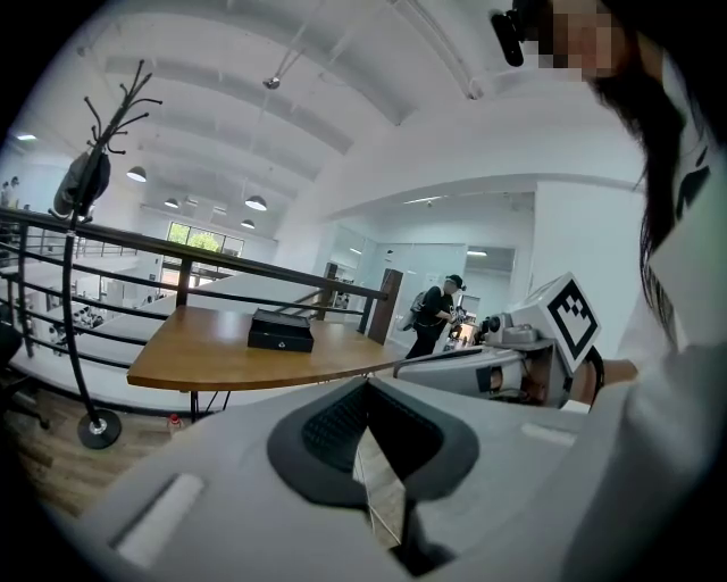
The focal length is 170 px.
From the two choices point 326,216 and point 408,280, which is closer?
point 326,216

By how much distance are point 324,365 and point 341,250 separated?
4024 mm

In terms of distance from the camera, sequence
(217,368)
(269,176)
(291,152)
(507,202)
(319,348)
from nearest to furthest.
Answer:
1. (217,368)
2. (319,348)
3. (507,202)
4. (291,152)
5. (269,176)

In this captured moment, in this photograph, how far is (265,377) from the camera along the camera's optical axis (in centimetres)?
39.8

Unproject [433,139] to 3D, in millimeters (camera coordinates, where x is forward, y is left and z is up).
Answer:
(1544, -794, 1812)

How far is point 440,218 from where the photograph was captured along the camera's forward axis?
3347mm

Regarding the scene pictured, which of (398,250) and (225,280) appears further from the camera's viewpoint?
(398,250)

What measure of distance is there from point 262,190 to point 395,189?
4.504m

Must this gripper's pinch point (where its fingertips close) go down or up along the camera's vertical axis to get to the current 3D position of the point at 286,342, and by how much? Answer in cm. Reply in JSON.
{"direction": "down", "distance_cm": 12.9}

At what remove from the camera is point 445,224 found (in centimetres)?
325.9

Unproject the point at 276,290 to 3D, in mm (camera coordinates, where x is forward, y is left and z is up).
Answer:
(2380, 1331, 30)

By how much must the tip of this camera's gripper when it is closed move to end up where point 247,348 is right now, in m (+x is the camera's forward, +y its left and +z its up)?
(0.397, 0.418, -0.140)

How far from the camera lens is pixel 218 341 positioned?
472 millimetres

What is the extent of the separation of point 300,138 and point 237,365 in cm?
411.6

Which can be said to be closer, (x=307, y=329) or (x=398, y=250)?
(x=307, y=329)

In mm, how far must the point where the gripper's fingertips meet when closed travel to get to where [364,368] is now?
583

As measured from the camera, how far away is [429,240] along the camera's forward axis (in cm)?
351.4

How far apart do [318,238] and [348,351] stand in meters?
3.184

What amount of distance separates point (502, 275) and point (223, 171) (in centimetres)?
835.0

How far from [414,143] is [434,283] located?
99.13 inches

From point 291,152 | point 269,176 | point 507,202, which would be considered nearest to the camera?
point 507,202

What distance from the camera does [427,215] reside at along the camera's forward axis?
3.549 m

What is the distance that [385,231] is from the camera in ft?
14.404

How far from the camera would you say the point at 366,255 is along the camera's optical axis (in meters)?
4.609

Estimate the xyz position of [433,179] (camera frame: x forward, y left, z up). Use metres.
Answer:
(1.547, -0.709, 1.198)

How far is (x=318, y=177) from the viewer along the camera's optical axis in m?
3.668

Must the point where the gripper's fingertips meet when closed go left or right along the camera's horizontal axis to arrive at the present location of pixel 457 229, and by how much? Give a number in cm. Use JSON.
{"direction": "right", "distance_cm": 182.4}
